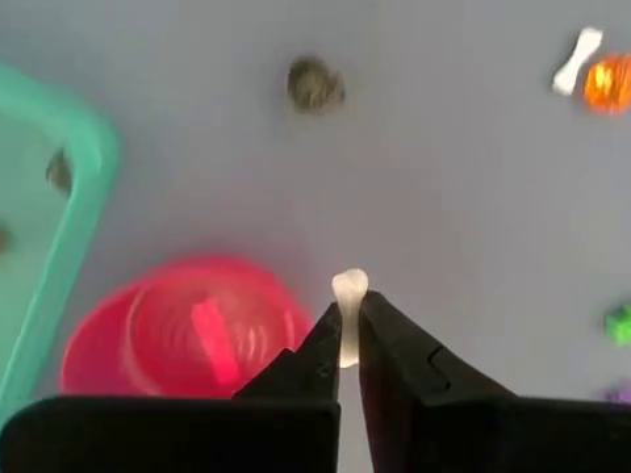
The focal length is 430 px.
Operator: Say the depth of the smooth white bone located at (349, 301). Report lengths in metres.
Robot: Around 0.099 m
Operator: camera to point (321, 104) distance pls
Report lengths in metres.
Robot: Around 0.179 m
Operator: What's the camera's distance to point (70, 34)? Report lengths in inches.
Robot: Around 6.7 in
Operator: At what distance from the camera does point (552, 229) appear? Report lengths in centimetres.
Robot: Around 22.3 cm
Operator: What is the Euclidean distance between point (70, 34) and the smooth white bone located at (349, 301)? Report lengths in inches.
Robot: Around 6.4 in
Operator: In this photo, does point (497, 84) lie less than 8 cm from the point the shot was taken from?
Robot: No
